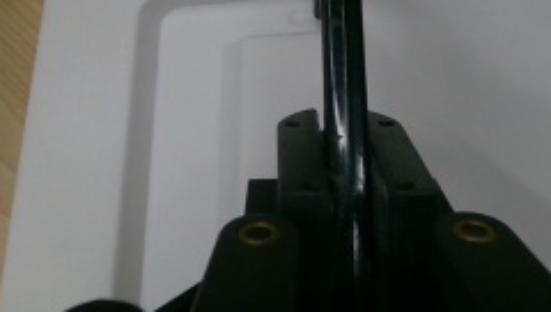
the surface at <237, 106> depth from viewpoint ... 14.9 cm.
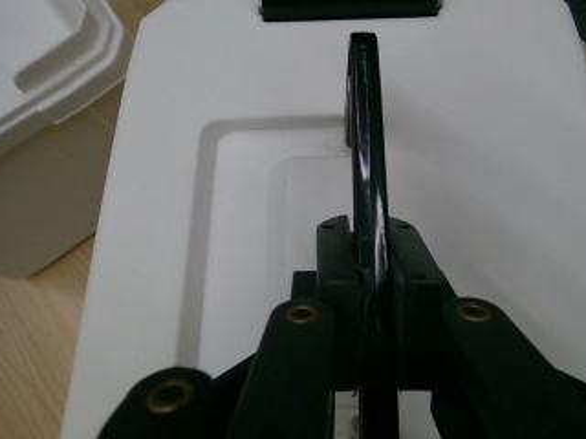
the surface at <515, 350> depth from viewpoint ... 5.7 cm.
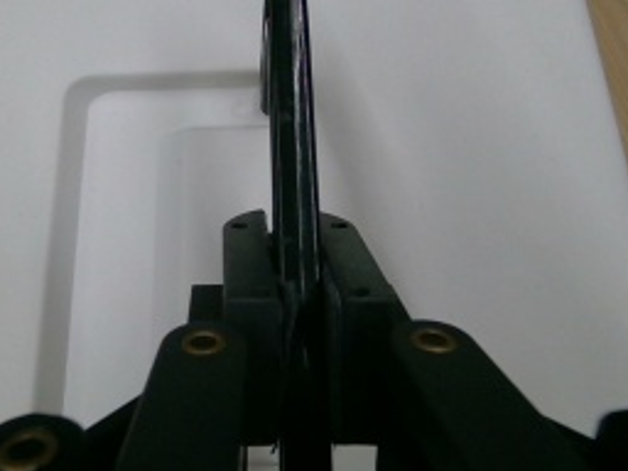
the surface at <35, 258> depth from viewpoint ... 16.6 cm.
